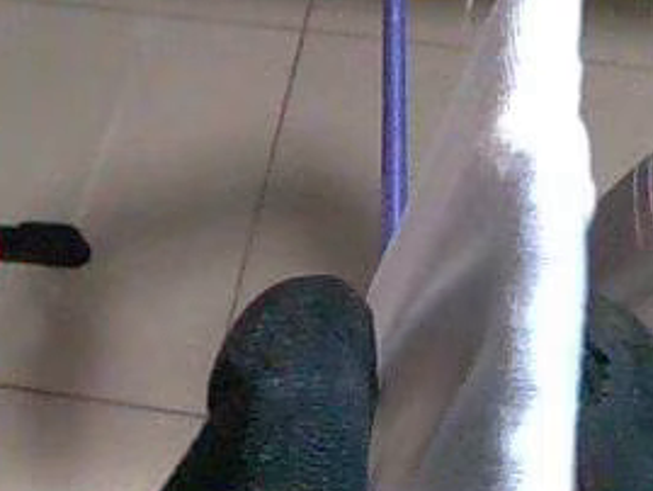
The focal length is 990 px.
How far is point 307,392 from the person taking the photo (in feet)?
0.231

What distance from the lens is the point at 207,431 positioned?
0.072 meters

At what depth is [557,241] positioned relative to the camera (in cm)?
7.1

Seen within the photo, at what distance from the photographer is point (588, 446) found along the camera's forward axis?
0.215 ft

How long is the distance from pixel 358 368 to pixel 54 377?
945 millimetres

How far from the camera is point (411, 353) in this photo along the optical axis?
0.092 m

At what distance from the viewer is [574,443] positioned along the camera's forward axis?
0.067 meters

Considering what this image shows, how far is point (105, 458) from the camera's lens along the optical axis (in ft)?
3.049

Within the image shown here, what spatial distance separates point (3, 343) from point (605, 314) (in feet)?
3.223

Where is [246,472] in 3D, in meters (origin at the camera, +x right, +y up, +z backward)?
(-0.005, -0.015, -0.064)

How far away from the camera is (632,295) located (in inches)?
19.31

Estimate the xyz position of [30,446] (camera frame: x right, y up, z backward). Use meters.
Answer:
(-0.281, -0.191, -0.937)

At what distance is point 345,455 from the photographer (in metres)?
0.066

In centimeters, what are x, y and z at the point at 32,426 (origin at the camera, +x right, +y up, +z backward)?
(-28.1, -17.4, -94.6)
